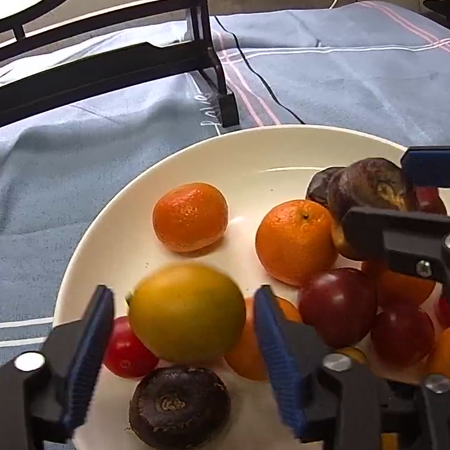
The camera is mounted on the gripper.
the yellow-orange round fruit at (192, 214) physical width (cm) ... 4.3
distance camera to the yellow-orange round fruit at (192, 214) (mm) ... 189
